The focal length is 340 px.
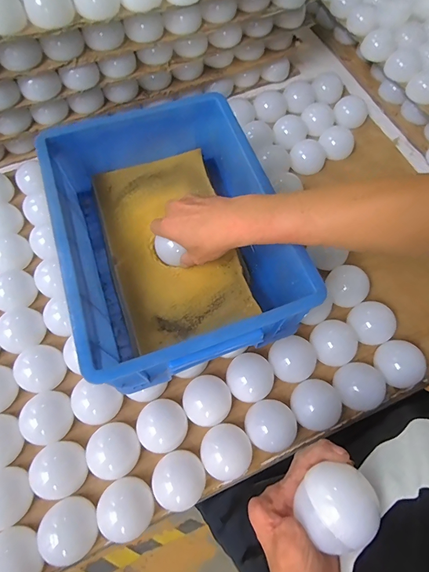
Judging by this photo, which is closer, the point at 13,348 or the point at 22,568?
the point at 22,568

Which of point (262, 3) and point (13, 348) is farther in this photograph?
point (262, 3)

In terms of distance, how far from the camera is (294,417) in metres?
0.446

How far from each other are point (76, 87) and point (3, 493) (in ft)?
2.017

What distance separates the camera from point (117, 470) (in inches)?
16.49

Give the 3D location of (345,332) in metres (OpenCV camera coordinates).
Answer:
(0.191, 0.068, 0.488)

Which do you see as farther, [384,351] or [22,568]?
[384,351]

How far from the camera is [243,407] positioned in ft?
1.528

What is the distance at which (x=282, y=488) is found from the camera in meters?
0.318

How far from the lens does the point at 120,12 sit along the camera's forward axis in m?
0.517

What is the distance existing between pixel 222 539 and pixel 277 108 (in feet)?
2.454

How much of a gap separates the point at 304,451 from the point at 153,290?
25.9 cm

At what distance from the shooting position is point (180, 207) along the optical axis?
15.26 inches

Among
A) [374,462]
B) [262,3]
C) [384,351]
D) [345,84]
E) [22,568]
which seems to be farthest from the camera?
[345,84]

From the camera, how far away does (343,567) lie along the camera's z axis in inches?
11.46

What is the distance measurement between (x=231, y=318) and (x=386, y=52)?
0.653 metres

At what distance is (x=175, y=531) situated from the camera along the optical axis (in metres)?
1.051

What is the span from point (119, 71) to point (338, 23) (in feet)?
1.672

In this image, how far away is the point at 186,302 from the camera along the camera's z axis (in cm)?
44.2

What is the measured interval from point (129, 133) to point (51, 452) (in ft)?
1.434

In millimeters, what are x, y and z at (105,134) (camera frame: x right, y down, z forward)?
(-152, -211, 471)

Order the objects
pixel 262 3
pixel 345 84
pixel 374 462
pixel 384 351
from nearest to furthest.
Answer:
pixel 374 462, pixel 384 351, pixel 262 3, pixel 345 84

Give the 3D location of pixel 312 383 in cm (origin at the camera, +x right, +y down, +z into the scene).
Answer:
(13.2, 13.1, 45.5)
